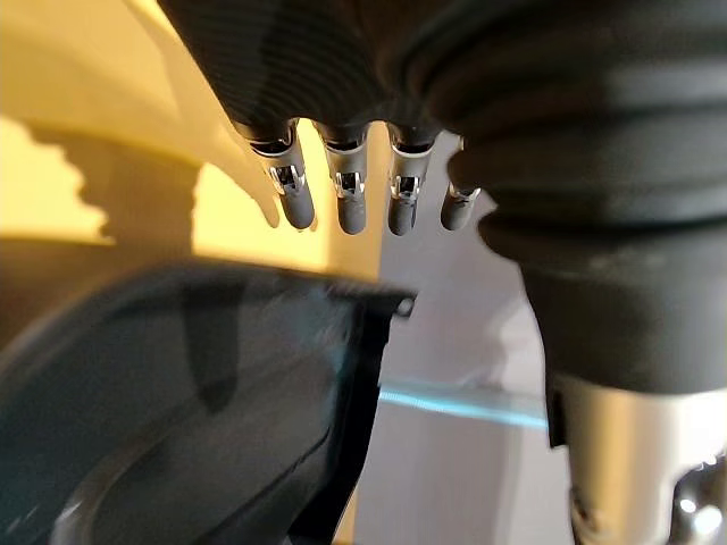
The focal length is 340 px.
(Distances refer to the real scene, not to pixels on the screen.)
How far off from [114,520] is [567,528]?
29.30 inches

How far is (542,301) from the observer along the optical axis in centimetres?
6.0

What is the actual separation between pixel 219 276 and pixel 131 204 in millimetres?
37

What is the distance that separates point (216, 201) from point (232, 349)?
0.064 metres

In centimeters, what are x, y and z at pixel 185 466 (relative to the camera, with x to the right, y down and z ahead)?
(-7.7, 7.4, 14.0)

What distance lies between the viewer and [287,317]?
0.185m

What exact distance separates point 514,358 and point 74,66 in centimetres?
63.1

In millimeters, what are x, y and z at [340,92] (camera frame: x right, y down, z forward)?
(-8, -45, 79)

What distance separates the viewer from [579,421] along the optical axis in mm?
61

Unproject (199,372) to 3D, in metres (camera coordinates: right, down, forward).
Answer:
(-0.069, 0.034, 0.136)

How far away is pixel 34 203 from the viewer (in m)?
0.097

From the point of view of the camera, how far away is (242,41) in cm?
6.6

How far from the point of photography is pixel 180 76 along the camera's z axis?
12.7 cm

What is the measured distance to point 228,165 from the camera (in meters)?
0.152

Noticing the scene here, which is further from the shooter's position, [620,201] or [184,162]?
[184,162]

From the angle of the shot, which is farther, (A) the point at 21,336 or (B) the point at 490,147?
(A) the point at 21,336

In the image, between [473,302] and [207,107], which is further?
[473,302]

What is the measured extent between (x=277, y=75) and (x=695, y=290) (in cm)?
8.5

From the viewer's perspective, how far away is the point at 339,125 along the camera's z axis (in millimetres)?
96

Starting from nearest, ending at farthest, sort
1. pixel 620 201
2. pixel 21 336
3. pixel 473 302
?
pixel 620 201 → pixel 21 336 → pixel 473 302

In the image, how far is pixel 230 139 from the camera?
0.497 ft

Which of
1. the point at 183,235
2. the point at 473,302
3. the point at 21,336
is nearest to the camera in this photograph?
the point at 21,336

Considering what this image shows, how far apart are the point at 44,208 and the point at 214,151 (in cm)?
6.4
